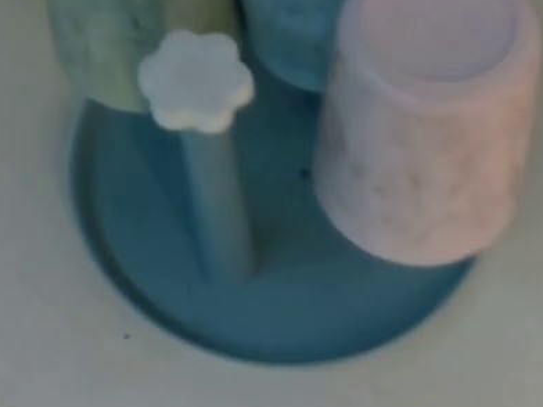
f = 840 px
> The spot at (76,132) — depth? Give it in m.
0.401 m.
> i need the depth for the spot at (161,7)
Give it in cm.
28.9 cm.
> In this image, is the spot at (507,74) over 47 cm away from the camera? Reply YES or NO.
NO.
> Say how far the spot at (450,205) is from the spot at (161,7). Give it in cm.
11.9 cm.
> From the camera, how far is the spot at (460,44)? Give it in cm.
25.1 cm.
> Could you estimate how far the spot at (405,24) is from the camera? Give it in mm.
254 mm.
